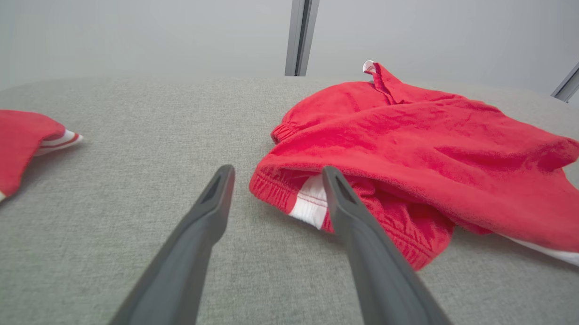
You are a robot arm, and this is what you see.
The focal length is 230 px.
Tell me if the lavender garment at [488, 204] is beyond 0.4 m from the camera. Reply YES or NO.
Not in this picture

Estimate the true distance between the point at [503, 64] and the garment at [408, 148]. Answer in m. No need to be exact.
0.86 m

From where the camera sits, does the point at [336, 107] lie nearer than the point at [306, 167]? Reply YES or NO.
NO

